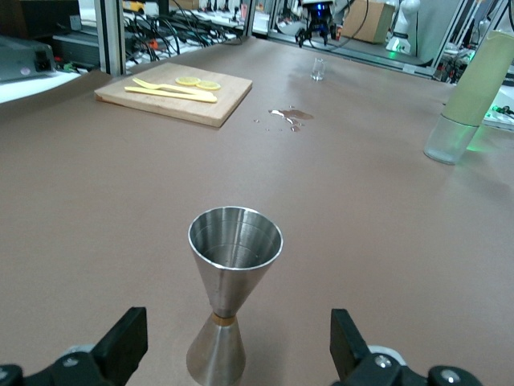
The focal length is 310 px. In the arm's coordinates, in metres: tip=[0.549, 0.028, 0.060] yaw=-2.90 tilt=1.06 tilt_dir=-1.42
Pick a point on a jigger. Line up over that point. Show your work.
Jigger: at (234, 241)
Spot straight below the gripper: (240, 314)
Error right in the picture ≈ -0.006 m
Error up in the picture ≈ 0.032 m
Picture right, in the arm's axes = (cos(yaw), sin(yaw)) = (cos(-2.90), sin(-2.90)) = (-0.971, -0.239)
Picture up, in the arm's axes = (-sin(yaw), cos(yaw)) = (0.239, -0.971)
Move = error right * picture right + error up * picture up = -0.006 * (-0.971, -0.239) + 0.032 * (0.239, -0.971) = (0.013, -0.030) m
New position = tip + move = (0.549, 0.028) + (0.013, -0.030) = (0.562, -0.002) m
Length of the move = sqrt(0.013^2 + (-0.030)^2) = 0.033 m
Lined up already (within 0.02 m)? 0.033 >= 0.02, so no
